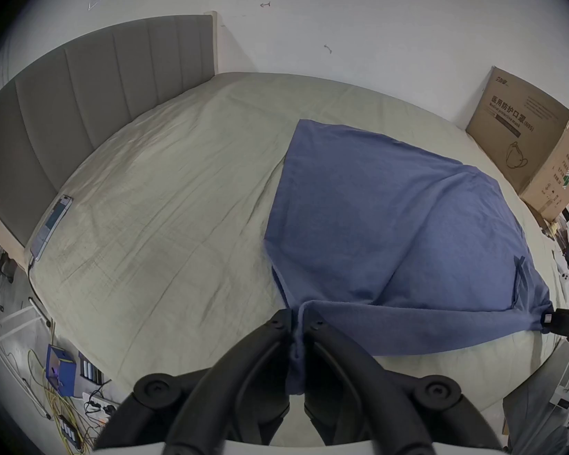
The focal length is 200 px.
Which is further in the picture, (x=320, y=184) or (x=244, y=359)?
(x=320, y=184)

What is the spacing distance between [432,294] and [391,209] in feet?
0.44

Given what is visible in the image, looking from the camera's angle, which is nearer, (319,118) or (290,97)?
(319,118)

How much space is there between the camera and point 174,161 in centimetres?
30.2

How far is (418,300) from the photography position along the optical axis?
0.562 ft

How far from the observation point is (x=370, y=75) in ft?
2.40

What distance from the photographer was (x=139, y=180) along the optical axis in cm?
27.3

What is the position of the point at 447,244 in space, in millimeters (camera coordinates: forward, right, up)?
(221, 238, -25)

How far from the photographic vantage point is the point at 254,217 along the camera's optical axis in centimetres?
23.5

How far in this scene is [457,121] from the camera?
73.7cm

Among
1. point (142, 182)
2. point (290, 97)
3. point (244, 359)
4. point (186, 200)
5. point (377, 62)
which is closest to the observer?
point (244, 359)

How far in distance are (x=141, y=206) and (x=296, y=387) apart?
28.9 cm

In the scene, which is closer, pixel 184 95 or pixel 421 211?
pixel 421 211

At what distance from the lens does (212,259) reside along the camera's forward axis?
199mm

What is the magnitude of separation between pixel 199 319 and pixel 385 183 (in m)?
0.33

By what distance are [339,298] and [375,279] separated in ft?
0.16

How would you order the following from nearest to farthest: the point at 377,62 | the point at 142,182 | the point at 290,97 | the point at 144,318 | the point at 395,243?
the point at 144,318
the point at 395,243
the point at 142,182
the point at 290,97
the point at 377,62

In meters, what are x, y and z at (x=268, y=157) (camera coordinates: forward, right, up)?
(0.312, -0.028, 0.116)

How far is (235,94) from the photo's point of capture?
0.53m

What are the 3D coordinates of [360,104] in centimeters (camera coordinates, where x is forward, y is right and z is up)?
(55.8, 25.4, 43.0)

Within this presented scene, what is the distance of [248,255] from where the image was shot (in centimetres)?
20.5

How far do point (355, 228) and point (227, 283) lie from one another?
6.31 inches

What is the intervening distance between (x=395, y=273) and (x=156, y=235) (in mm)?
288
